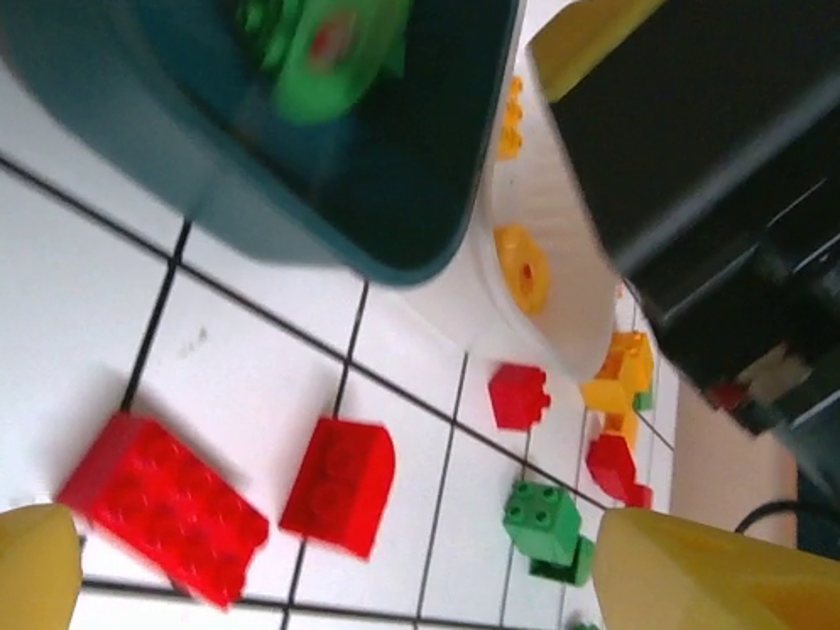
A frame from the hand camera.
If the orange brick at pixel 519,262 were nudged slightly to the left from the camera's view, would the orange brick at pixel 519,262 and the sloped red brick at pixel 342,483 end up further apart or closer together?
closer together
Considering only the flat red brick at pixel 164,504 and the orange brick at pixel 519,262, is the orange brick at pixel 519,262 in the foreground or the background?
the background
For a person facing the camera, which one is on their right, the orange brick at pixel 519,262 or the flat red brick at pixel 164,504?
the flat red brick
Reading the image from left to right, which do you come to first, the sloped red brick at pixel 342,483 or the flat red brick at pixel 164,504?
the flat red brick
